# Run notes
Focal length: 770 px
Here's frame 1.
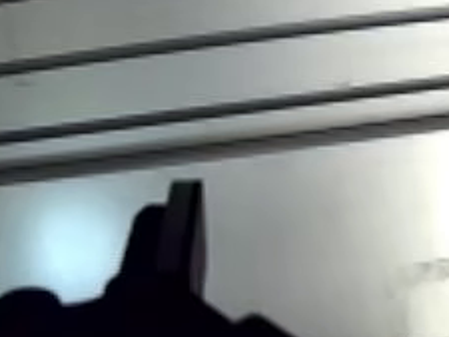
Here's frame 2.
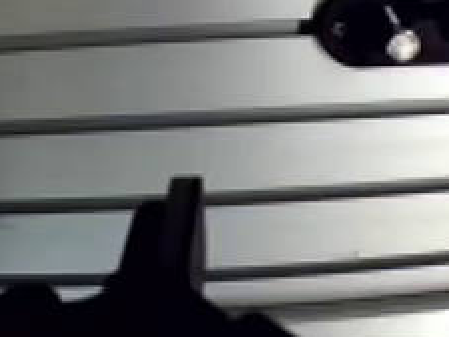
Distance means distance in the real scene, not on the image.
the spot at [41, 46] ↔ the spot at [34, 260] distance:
13 cm.
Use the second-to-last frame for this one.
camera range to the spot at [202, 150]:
53 cm.
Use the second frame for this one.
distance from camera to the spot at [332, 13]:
41 cm.
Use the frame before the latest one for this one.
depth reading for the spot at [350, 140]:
52 cm.
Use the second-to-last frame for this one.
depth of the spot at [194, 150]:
53 cm.
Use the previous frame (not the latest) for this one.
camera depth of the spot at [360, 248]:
56 cm.
